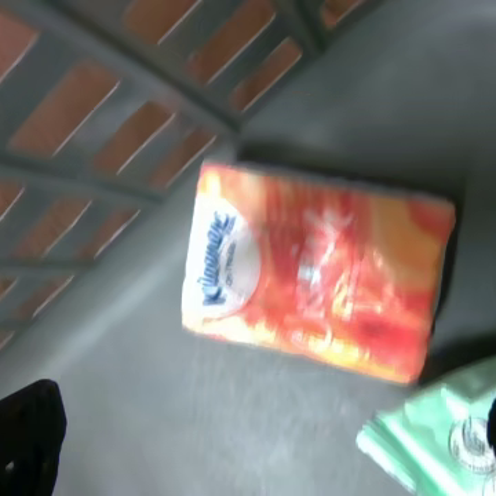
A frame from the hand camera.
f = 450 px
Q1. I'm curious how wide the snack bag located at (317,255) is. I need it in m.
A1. 0.049

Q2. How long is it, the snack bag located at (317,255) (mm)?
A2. 72

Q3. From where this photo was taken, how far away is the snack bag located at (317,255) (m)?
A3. 0.124

